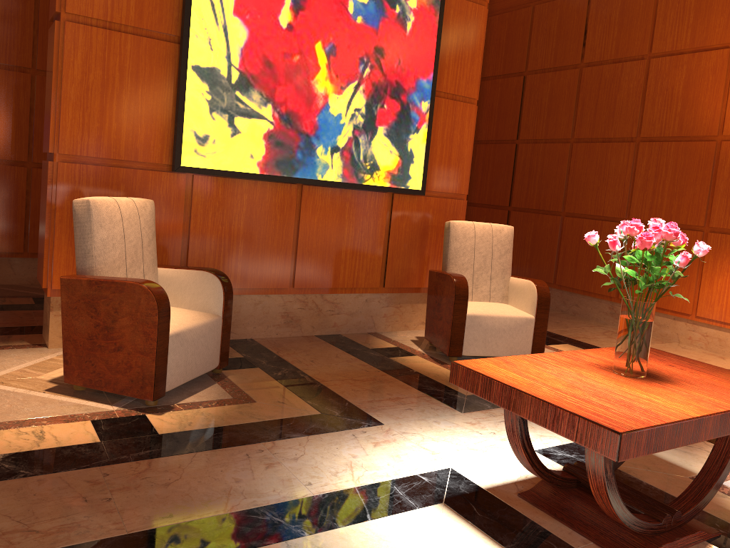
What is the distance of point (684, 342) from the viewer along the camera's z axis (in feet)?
19.0

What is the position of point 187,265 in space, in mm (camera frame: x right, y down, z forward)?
(-1167, 108, 4162)

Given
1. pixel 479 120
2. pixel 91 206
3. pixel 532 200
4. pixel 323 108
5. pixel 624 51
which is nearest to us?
pixel 91 206

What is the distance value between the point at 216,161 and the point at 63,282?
1.36 metres

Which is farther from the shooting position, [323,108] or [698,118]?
[698,118]

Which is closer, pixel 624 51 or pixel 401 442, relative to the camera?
pixel 401 442

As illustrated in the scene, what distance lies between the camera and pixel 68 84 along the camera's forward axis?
12.0ft

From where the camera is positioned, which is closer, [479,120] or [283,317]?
[283,317]

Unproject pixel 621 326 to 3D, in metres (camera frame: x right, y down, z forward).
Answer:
(0.96, 0.29, 2.36)

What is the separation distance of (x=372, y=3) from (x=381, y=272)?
2016mm

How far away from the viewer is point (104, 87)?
12.3 ft

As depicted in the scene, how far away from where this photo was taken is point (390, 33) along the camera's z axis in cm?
469

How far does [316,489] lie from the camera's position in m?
2.37

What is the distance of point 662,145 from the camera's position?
5.97 meters

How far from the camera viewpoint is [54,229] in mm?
3721

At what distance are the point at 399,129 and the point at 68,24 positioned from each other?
2.35m

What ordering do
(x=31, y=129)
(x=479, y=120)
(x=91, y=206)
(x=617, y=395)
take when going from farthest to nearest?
(x=479, y=120)
(x=31, y=129)
(x=91, y=206)
(x=617, y=395)

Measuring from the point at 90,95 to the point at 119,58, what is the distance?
28 centimetres

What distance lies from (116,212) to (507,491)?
2.32m

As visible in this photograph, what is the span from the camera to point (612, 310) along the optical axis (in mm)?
6436

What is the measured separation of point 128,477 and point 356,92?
123 inches

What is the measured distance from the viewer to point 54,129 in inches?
145

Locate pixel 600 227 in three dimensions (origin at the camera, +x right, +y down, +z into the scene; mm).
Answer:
(2434, -221, 6526)
